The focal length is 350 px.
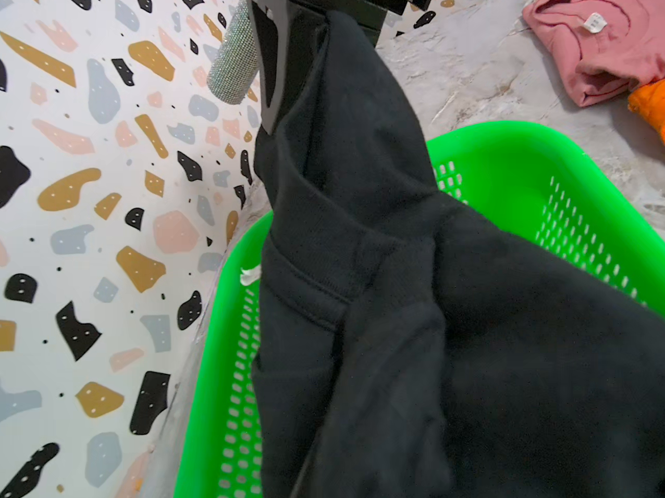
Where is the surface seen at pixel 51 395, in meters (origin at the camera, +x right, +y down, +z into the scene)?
(-0.218, 0.107, 0.301)

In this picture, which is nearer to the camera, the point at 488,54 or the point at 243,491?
the point at 243,491

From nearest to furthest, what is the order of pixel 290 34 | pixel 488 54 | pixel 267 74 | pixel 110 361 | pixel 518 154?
pixel 290 34 < pixel 267 74 < pixel 518 154 < pixel 110 361 < pixel 488 54

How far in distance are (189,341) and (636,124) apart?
1.684 feet

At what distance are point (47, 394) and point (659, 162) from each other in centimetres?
53.3

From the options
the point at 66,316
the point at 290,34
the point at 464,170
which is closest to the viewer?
the point at 290,34

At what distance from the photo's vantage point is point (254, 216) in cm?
49.2

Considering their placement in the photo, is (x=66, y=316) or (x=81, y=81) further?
(x=81, y=81)

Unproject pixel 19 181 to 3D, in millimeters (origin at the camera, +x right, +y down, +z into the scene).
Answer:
(-250, -52, 309)

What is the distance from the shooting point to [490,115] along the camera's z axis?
400 mm

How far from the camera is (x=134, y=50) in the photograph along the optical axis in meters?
0.432

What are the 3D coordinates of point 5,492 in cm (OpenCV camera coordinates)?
(-22.2, 15.6, 26.7)

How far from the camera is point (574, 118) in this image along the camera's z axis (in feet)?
1.119

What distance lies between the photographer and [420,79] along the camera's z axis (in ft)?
1.681

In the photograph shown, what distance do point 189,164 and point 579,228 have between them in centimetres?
44.3

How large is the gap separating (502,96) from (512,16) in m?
0.195

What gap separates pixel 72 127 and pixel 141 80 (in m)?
0.114

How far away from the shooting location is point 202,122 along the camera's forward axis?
0.512 m

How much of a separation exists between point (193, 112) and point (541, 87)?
0.451m

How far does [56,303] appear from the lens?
315mm

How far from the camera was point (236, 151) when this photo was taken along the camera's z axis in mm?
564

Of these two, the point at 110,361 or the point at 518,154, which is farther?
the point at 110,361

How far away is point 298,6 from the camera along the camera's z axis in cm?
14.3
